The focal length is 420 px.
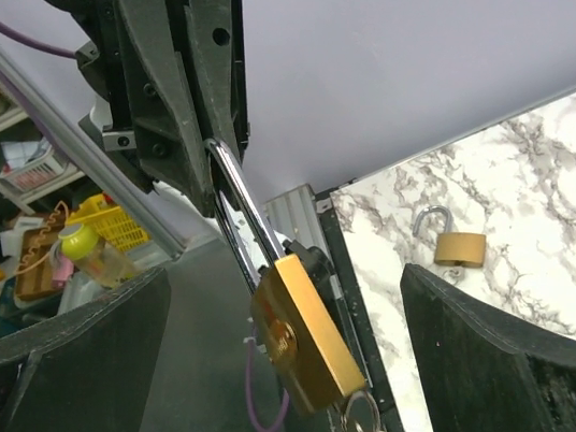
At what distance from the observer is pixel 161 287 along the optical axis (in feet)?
0.46

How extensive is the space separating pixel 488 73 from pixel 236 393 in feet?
2.23

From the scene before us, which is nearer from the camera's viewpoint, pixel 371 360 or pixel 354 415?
pixel 354 415

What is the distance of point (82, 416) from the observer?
0.296 ft

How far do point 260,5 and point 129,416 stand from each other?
61.8 centimetres

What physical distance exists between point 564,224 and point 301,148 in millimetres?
444

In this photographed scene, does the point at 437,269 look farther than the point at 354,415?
Yes

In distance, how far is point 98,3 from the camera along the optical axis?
0.19 metres

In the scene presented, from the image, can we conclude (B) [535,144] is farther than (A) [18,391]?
Yes

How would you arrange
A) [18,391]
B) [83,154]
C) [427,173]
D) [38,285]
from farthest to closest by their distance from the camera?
[38,285] → [427,173] → [83,154] → [18,391]

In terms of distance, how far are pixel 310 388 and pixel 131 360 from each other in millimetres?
54

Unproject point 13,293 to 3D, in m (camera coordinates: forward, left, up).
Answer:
(2.053, 1.320, -0.375)

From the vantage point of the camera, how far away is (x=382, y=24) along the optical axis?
65.5cm

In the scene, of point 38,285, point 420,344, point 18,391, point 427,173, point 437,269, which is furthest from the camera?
point 38,285

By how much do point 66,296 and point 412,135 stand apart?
799 millimetres

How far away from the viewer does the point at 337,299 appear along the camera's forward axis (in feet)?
2.13

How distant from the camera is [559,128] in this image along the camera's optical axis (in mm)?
685

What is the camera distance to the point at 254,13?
0.62 meters

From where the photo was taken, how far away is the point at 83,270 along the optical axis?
0.78 metres

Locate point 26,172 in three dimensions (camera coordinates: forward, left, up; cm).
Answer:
(214.8, 131.3, 21.9)

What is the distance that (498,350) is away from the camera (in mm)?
74

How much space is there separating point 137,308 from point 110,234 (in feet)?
6.34

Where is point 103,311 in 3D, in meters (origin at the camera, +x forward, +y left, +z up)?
(0.103, 0.045, -0.023)
